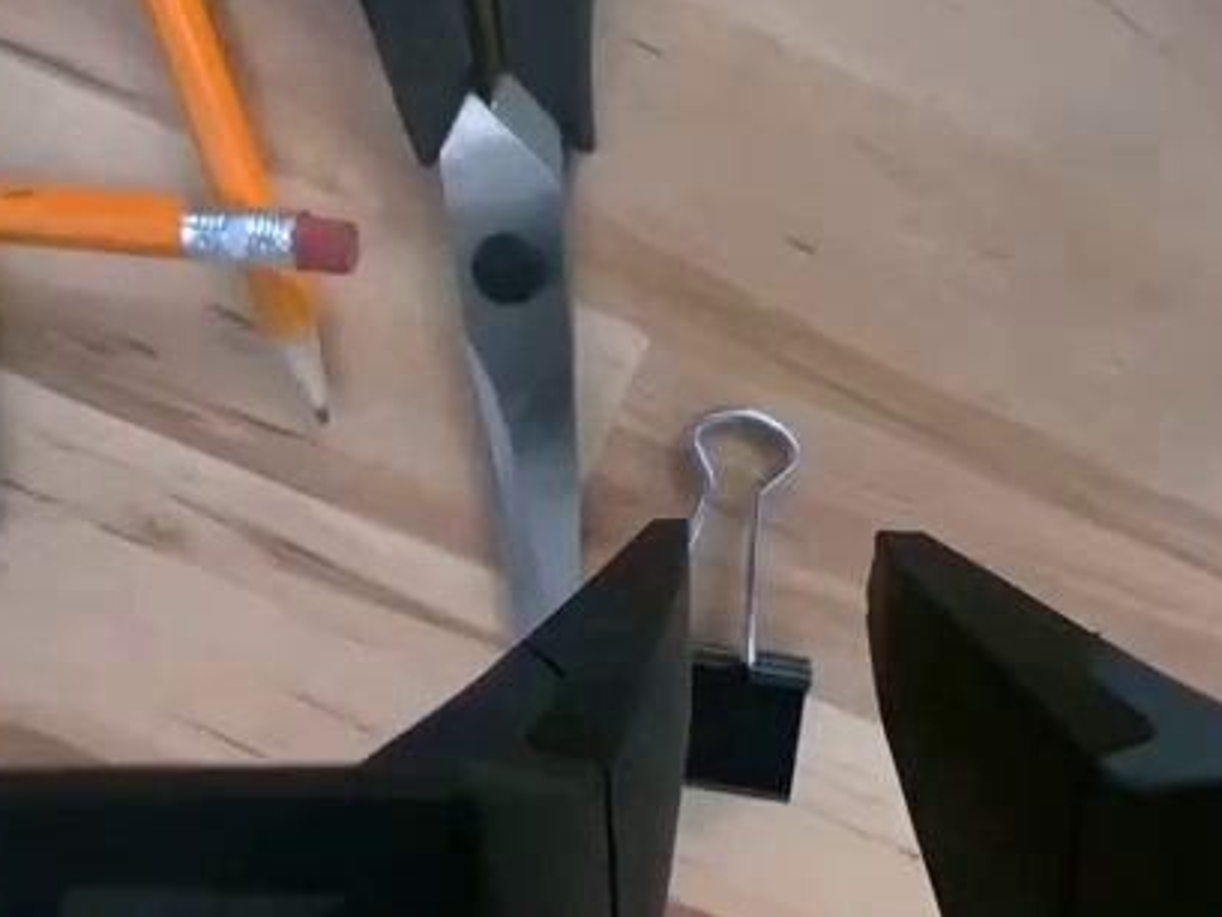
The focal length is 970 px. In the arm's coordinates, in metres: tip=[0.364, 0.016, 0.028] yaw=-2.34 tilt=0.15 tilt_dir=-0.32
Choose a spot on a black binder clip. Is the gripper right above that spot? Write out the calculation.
Black binder clip: pixel (741, 720)
Spot straight below the gripper: (787, 453)
Offset right in the picture ~ -0.006 m
Offset up in the picture ~ -0.041 m
Picture right, in the arm's axes = (cos(yaw), sin(yaw)) = (cos(-2.34), sin(-2.34)) = (-0.696, -0.718)
Picture up, in the arm's axes = (-sin(yaw), cos(yaw)) = (0.718, -0.696)
Move = offset right * picture right + offset up * picture up = -0.006 * (-0.696, -0.718) + (-0.041) * (0.718, -0.696) = (-0.025, 0.033) m
Target = tip + move = (0.364, 0.016) + (-0.025, 0.033) = (0.339, 0.049) m
Length of the move = sqrt((-0.025)**2 + 0.033**2) = 0.041 m
Lined up (within 0.02 m)? 0.041 >= 0.02, so no
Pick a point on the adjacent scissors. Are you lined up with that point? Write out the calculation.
Adjacent scissors: pixel (507, 370)
Spot straight below the gripper: (787, 453)
Offset right in the picture ~ -0.041 m
Offset up in the picture ~ 0.013 m
Picture right, in the arm's axes = (cos(yaw), sin(yaw)) = (cos(-2.34), sin(-2.34)) = (-0.696, -0.718)
Picture up, in the arm's axes = (-sin(yaw), cos(yaw)) = (0.718, -0.696)
Move = offset right * picture right + offset up * picture up = -0.041 * (-0.696, -0.718) + 0.013 * (0.718, -0.696) = (0.038, 0.020) m
Target = tip + move = (0.364, 0.016) + (0.038, 0.020) = (0.402, 0.036) m
Length of the move = sqrt(0.038**2 + 0.020**2) = 0.043 m
Lined up (within 0.02 m)? 0.043 >= 0.02, so no
